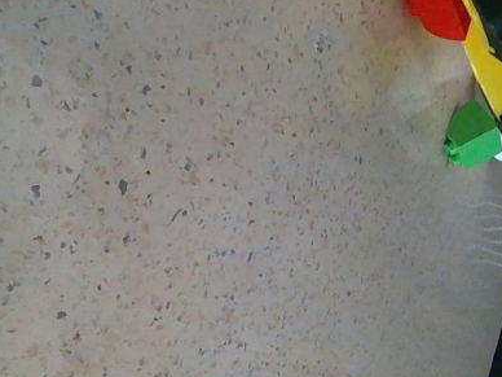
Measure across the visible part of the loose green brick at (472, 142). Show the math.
True size: about 4.1 cm
Edge pixels: (456, 110), (482, 162)
Size in the image = sqrt((482 - 456)^2 + (162 - 110)^2) = 58 px
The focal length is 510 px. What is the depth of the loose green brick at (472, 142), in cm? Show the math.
Distance = focal length * true size / size in the image = 510 * 4.1 / 58 = 36.1 cm
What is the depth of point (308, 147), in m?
0.22
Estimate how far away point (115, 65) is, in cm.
13.6
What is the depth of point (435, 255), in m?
0.39
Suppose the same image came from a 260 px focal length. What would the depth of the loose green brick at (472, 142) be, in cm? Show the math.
Distance = focal length * true size / size in the image = 260 * 4.1 / 58 = 18.4 cm
